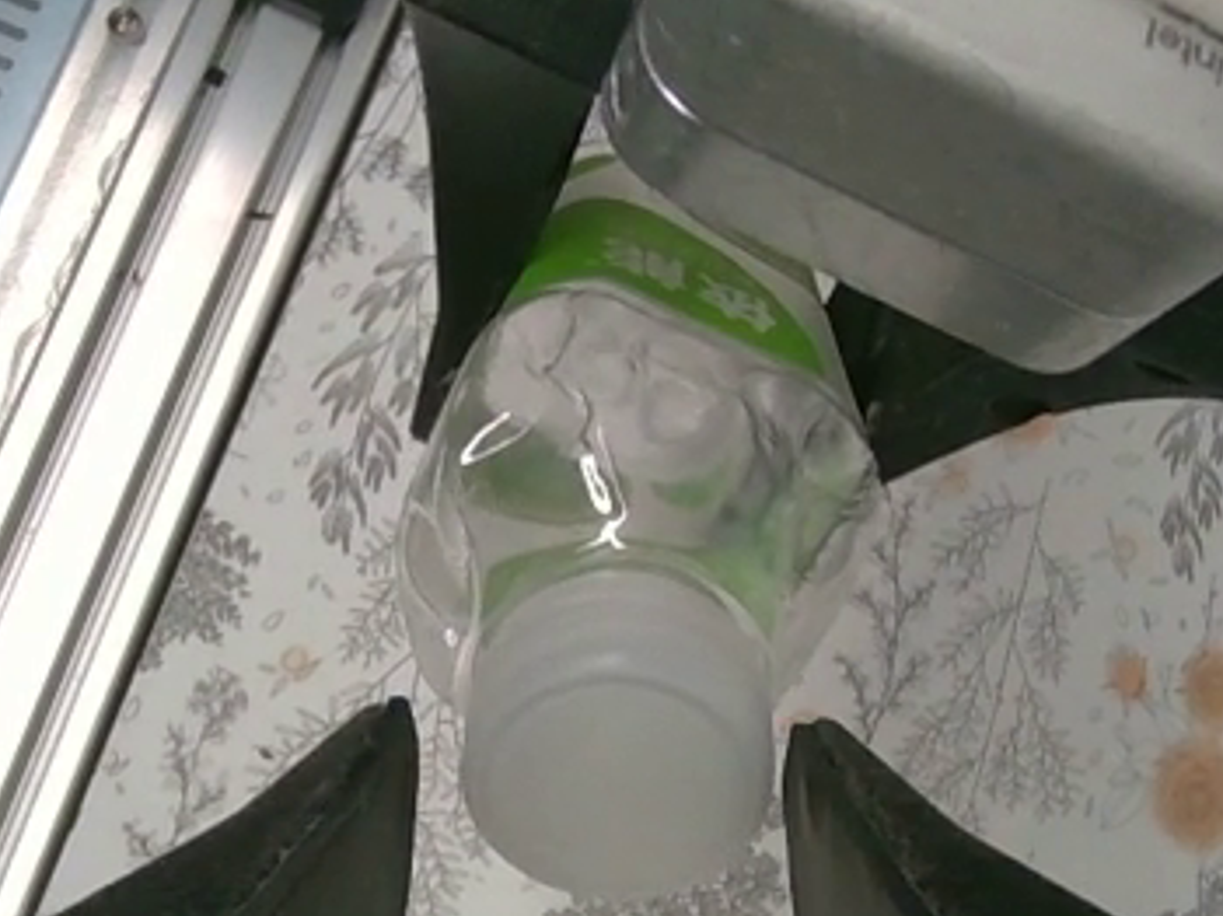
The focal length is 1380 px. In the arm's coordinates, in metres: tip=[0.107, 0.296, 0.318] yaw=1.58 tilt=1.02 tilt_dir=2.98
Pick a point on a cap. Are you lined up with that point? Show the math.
Cap: at (609, 735)
Where the gripper would land if lowered straight down: (598, 748)
Gap right in the image ≈ -0.003 m
Gap up in the image ≈ 0.001 m
Image right, in the arm's axes = (cos(yaw), sin(yaw)) = (cos(1.58), sin(1.58)) = (-0.009, 1.000)
Image up, in the arm's axes = (-sin(yaw), cos(yaw)) = (-1.000, -0.009)
Move = gap right × image right + gap up × image up = -0.003 × (-0.009, 1.000) + 0.001 × (-1.000, -0.009) = (-0.001, -0.003) m
New position = tip + move = (0.107, 0.296) + (-0.001, -0.003) = (0.106, 0.293) m
Distance to move = √((-0.001)² + (-0.003)²) = 0.003 m
Lined up (within 0.02 m)? 0.003 < 0.02, so yes
